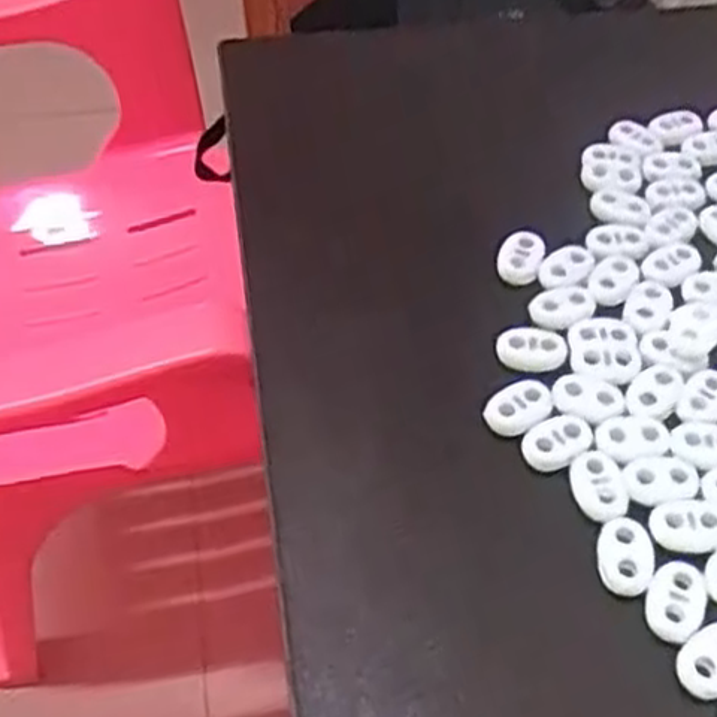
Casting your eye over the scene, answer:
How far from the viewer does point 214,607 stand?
1116 millimetres

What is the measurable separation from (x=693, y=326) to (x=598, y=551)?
8.7 cm

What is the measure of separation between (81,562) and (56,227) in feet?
1.203

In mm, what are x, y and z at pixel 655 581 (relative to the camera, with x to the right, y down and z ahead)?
(80, 60, 283)

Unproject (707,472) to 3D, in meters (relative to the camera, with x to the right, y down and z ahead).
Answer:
(0.103, 0.034, 0.305)

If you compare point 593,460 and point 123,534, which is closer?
point 593,460

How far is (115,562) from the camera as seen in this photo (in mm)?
1162

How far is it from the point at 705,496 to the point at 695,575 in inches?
1.02

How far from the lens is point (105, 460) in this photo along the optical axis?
81.6 centimetres

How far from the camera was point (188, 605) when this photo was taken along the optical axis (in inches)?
44.19

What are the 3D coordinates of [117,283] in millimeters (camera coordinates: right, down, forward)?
(-237, -75, 1049)

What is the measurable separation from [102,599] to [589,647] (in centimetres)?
93.6

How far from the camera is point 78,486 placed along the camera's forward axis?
34.74 inches

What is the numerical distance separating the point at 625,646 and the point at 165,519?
3.083ft

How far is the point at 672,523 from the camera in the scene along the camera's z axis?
29.5 centimetres

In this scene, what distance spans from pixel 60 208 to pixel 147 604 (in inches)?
16.69

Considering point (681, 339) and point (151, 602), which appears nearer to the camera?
point (681, 339)

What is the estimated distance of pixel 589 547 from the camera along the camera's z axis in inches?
11.59

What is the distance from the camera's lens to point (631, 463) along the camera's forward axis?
0.306 metres

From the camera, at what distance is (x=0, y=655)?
1050 millimetres

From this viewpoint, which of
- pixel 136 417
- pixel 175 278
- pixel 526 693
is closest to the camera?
pixel 526 693

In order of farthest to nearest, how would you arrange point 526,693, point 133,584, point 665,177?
point 133,584 > point 665,177 > point 526,693
